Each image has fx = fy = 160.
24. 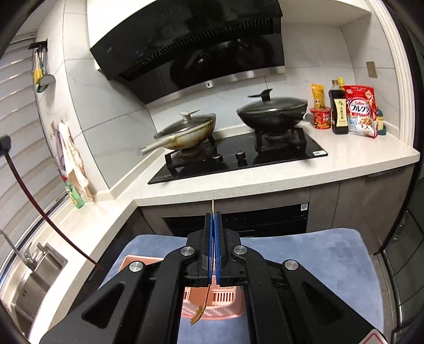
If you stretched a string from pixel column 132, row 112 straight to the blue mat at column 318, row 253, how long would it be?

108.8 centimetres

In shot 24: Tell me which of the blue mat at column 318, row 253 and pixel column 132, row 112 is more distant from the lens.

Pixel column 132, row 112

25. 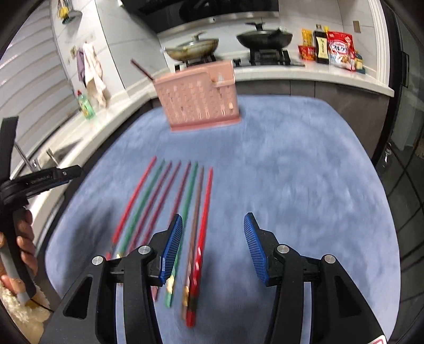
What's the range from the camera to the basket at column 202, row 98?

33.4 centimetres

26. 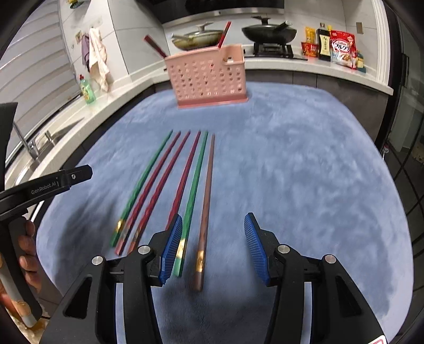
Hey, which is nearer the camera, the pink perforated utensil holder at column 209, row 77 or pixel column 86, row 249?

Pixel column 86, row 249

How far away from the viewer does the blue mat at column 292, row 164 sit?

20.9 centimetres

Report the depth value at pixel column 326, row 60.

62.0 centimetres

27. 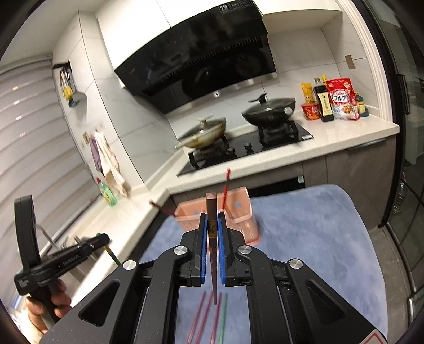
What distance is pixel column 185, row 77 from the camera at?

90.8 centimetres

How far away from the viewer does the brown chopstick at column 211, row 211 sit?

11.2 centimetres

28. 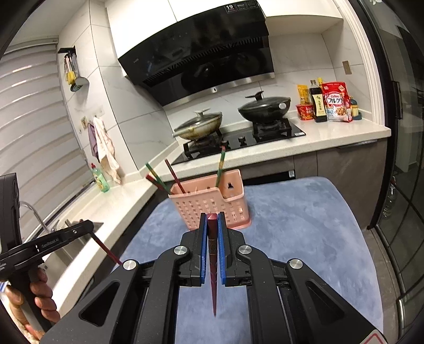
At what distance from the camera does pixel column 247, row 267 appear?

6.9 centimetres

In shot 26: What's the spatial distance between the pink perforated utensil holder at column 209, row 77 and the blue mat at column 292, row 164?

26.9 centimetres

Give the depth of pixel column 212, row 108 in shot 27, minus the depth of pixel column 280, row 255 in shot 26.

108.6 centimetres

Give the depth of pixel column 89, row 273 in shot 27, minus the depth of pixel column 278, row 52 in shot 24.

-19.0 centimetres

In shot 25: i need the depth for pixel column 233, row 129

36.0 centimetres

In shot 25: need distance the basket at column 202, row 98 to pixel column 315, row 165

27.0 centimetres

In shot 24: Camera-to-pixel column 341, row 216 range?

49.8 centimetres

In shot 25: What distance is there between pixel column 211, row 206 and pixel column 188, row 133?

22.2 centimetres

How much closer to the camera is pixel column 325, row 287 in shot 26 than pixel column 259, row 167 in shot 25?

21.6 centimetres

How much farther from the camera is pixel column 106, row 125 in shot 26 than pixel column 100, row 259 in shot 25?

41.3 centimetres

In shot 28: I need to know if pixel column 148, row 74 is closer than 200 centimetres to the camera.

Yep

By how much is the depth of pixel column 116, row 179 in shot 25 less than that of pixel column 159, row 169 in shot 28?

61.8 centimetres

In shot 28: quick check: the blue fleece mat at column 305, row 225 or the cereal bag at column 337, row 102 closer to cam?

The blue fleece mat

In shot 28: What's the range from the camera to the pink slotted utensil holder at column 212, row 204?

39.6 centimetres

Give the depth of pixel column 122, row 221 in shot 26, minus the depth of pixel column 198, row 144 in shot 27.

-71.8 centimetres

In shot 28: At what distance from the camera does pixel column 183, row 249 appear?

7.7 centimetres

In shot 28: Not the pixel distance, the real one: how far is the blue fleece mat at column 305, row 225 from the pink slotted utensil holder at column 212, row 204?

24.3 centimetres

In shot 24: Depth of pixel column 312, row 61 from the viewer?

65.6 centimetres

